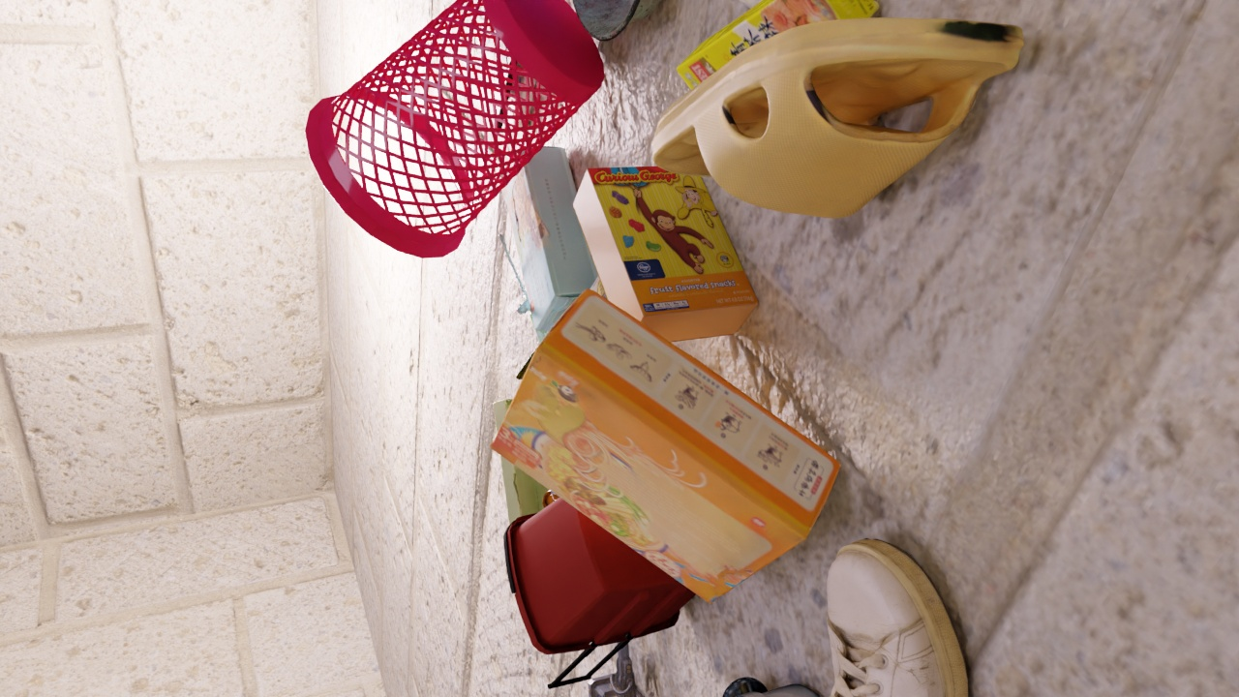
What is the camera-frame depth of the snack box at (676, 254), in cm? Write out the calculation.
Edges: (620, 167), (696, 339)
Actual size parallel to the image plane ~ 13.4 cm
Size in pixels = sqrt((696 - 620)**2 + (339 - 167)**2) = 188 px
Focal length ~ 890 px
Distance = focal length * actual size / size in pixels = 890 * 13.4 / 188 = 63.4 cm
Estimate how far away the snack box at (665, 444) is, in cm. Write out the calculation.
Edges: (531, 356), (800, 543)
Actual size parallel to the image plane ~ 22.0 cm
Size in pixels = sqrt((800 - 531)**2 + (543 - 356)**2) = 328 px
Distance = focal length * actual size / size in pixels = 890 * 22.0 / 328 = 59.7 cm
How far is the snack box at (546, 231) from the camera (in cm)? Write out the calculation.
Edges: (549, 146), (539, 339)
Actual size parallel to the image plane ~ 19.1 cm
Size in pixels = sqrt((549 - 539)**2 + (339 - 146)**2) = 193 px
Distance = focal length * actual size / size in pixels = 890 * 19.1 / 193 = 88.1 cm
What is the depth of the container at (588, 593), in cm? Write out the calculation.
Edges: (516, 518), (608, 660)
Actual size parallel to the image plane ~ 14.2 cm
Size in pixels = sqrt((608 - 516)**2 + (660 - 518)**2) = 169 px
Distance = focal length * actual size / size in pixels = 890 * 14.2 / 169 = 74.8 cm
